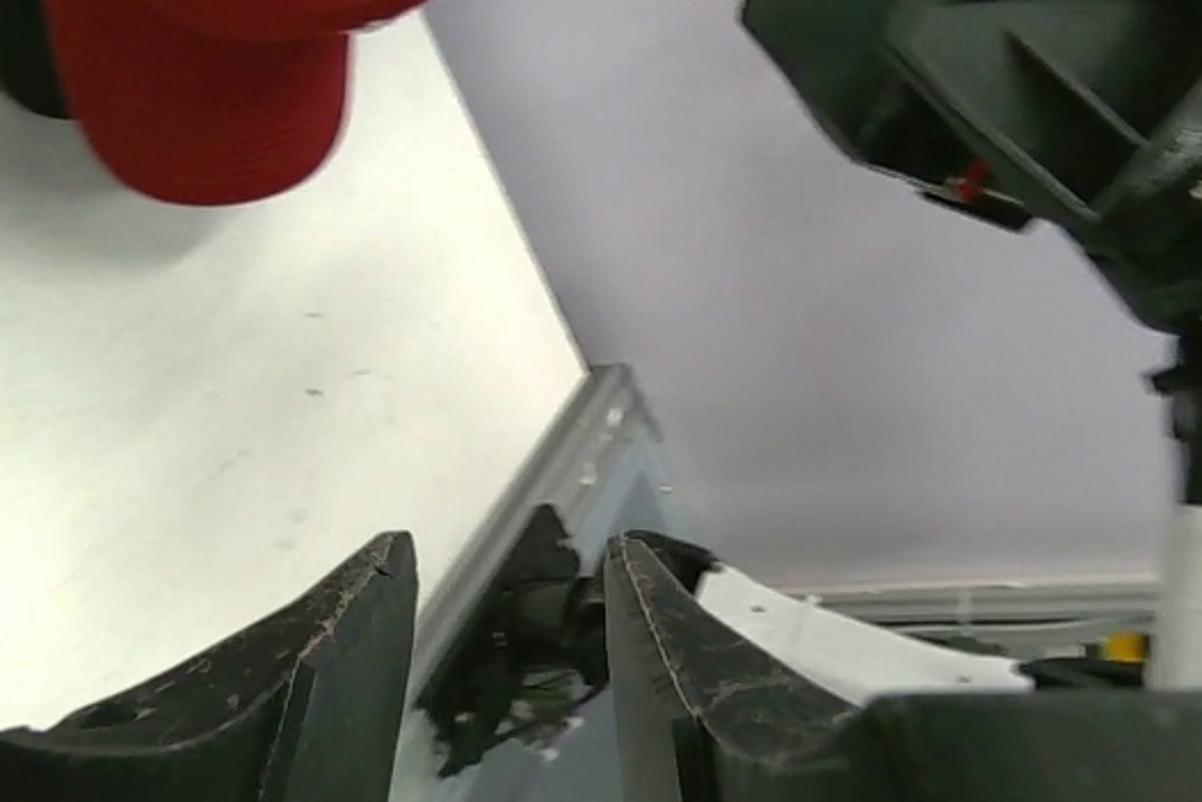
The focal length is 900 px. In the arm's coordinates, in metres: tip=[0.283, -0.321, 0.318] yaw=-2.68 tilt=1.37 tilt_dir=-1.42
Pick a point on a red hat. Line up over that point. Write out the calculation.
Red hat: pixel (204, 14)
Spot straight below the gripper: left of the picture
Gap right in the picture: about 0.009 m
Gap up in the picture: about 0.195 m
Picture right, in the arm's axes = (cos(yaw), sin(yaw)) = (cos(-2.68), sin(-2.68)) = (-0.895, -0.445)
Picture up, in the arm's axes = (-sin(yaw), cos(yaw)) = (0.445, -0.895)
Move = gap right * picture right + gap up * picture up = 0.009 * (-0.895, -0.445) + 0.195 * (0.445, -0.895) = (0.079, -0.179) m
Target = tip + move = (0.283, -0.321) + (0.079, -0.179) = (0.362, -0.500) m
Length of the move = sqrt(0.079^2 + (-0.179)^2) = 0.196 m
Lined up to begin with (within 0.02 m)? 0.196 >= 0.02, so no
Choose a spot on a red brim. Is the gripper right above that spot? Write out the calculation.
Red brim: pixel (195, 117)
Spot straight below the gripper: left of the picture
Gap right in the picture: about 0.038 m
Gap up in the picture: about 0.195 m
Picture right, in the arm's axes = (cos(yaw), sin(yaw)) = (cos(-2.68), sin(-2.68)) = (-0.895, -0.445)
Picture up, in the arm's axes = (-sin(yaw), cos(yaw)) = (0.445, -0.895)
Move = gap right * picture right + gap up * picture up = 0.038 * (-0.895, -0.445) + 0.195 * (0.445, -0.895) = (0.053, -0.191) m
Target = tip + move = (0.283, -0.321) + (0.053, -0.191) = (0.336, -0.512) m
Length of the move = sqrt(0.053^2 + (-0.191)^2) = 0.198 m
Lined up (within 0.02 m)? 0.198 >= 0.02, so no
